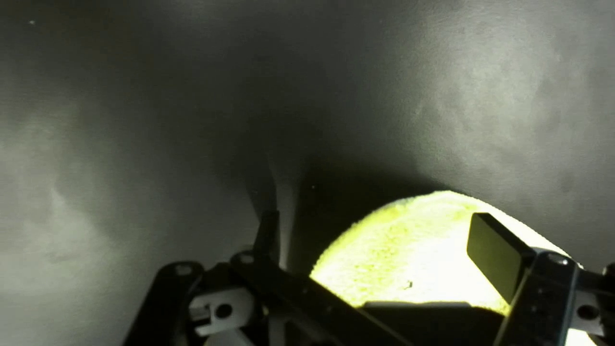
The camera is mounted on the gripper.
What's the camera's distance to the spot at pixel x=596, y=241? A rough figure will do. Reply in plain English. -> I'd estimate 20 cm.
What's the camera's distance to the spot at pixel x=590, y=149? A rough figure will do. Reply in plain English. -> I'd estimate 18 cm.
What's the camera's distance to the spot at pixel x=72, y=253? A rough figure will do. Reply in plain English. -> I'd estimate 16 cm.
What's the camera's distance to the spot at pixel x=440, y=179? A rough figure will do. Reply in plain English. -> I'd estimate 17 cm.
What's the camera's distance to the spot at pixel x=285, y=297? A rough figure will do. Reply in plain English. -> I'd estimate 9 cm.
What's the camera's distance to the spot at pixel x=412, y=187? A rough figure will do. Reply in plain English. -> I'd estimate 17 cm.
